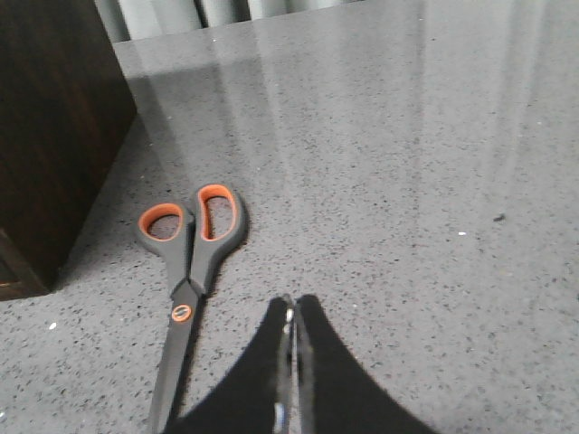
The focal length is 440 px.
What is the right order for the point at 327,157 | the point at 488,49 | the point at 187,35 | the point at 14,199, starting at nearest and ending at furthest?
the point at 14,199 < the point at 327,157 < the point at 488,49 < the point at 187,35

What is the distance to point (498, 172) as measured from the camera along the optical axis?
319 millimetres

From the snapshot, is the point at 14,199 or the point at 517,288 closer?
the point at 517,288

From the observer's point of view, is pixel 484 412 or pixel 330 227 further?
pixel 330 227

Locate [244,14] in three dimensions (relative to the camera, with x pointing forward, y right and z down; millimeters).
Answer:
(698, -76, -304)

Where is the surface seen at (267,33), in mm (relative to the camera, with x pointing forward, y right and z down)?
(631, -36, -246)

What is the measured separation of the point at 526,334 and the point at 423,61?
0.345 m

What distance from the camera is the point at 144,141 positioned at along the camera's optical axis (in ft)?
1.404

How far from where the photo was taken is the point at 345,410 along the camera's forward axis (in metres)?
0.066

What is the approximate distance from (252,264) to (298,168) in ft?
0.348

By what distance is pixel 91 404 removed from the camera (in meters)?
0.223

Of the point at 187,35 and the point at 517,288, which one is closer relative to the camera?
the point at 517,288

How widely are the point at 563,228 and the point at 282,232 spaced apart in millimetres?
173

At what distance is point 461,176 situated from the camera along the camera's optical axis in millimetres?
320

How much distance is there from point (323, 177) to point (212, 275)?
4.78 inches

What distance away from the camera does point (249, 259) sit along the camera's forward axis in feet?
0.938

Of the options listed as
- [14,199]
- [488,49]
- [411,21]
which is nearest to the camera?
[14,199]

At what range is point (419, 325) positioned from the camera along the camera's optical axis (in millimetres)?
231

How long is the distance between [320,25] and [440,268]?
0.469 metres

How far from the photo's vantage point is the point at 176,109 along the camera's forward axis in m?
0.476

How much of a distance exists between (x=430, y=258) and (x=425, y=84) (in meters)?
0.236

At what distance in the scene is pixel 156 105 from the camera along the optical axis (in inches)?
19.36

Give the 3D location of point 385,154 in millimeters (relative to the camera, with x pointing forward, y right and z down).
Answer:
(356, 74, -43)
